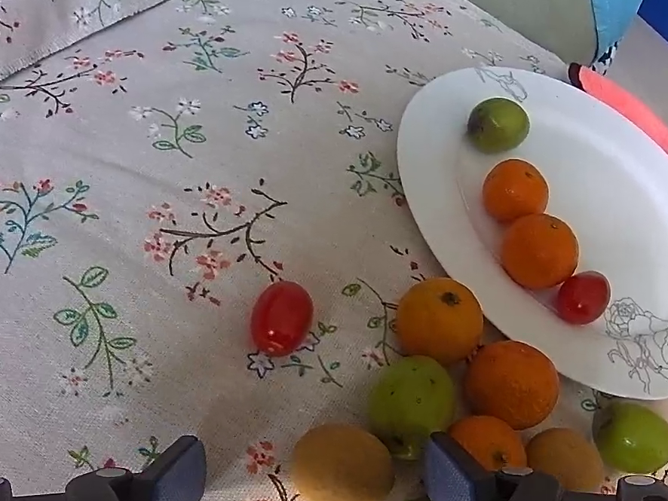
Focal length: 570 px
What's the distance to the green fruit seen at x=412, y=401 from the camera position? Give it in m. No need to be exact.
0.17 m.
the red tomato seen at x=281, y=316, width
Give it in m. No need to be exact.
0.02 m.
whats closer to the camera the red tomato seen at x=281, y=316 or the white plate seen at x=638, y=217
The red tomato.
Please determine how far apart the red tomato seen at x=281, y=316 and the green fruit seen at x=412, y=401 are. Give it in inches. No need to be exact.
2 in.
